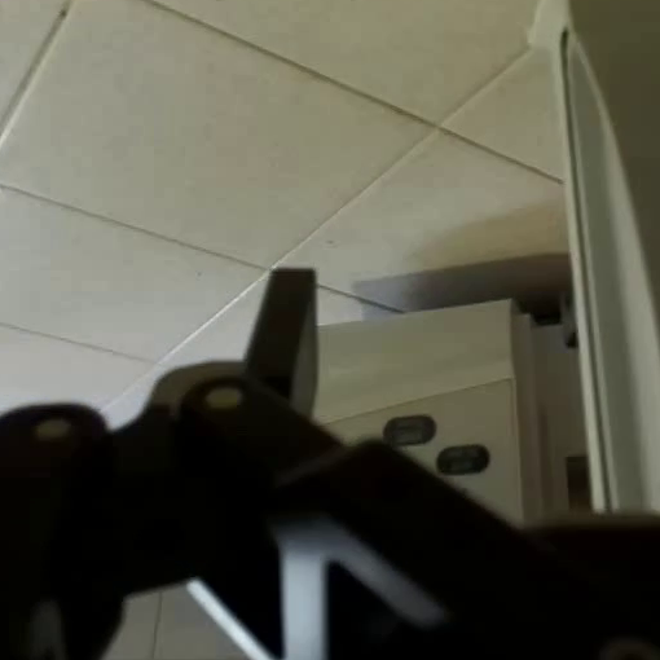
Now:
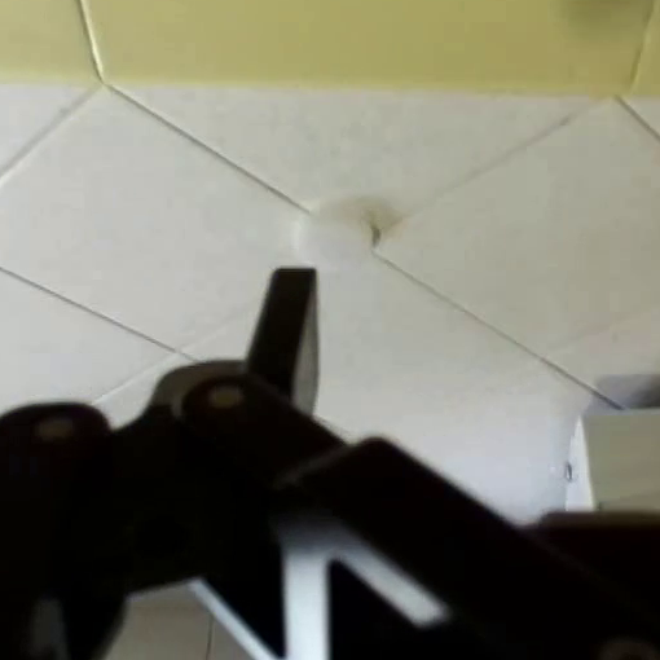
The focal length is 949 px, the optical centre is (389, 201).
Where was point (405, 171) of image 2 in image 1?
out of view
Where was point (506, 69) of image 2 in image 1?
out of view
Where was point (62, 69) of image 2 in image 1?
out of view
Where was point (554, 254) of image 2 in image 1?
[184, 161]
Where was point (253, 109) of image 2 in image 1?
out of view
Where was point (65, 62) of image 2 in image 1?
out of view
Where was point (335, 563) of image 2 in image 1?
on the gripper
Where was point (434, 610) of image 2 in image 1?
on the gripper
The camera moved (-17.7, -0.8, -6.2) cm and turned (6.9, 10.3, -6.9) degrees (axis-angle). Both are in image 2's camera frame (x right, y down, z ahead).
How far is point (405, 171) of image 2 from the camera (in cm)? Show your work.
Match in image 1: out of view, so can't triangulate
Depth ≈ 31.1 cm
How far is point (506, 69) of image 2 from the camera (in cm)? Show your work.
Match in image 1: out of view, so can't triangulate
Depth ≈ 27.2 cm
